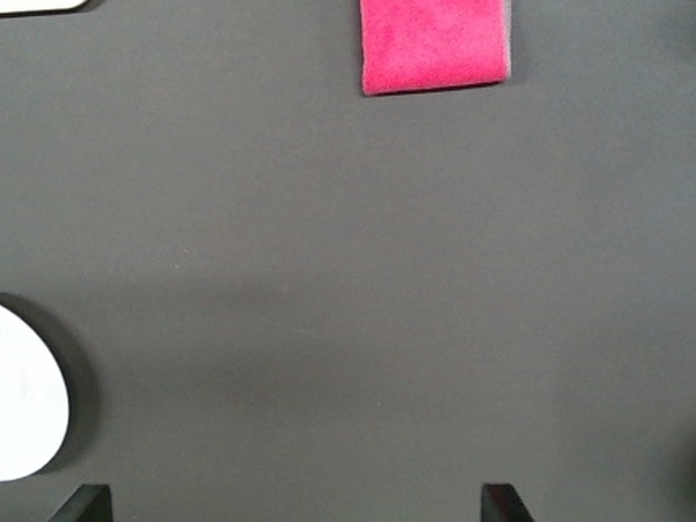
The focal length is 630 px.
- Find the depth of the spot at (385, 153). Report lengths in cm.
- Depth: 55.9 cm.
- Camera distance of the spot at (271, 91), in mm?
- About 557 mm from the camera.
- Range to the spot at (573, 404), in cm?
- Maybe 59.7 cm.
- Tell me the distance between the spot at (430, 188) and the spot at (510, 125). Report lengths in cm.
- About 8.5 cm apart.
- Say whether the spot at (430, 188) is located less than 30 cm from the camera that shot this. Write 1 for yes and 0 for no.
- 0
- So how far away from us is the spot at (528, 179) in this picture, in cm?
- Maybe 55.1 cm.
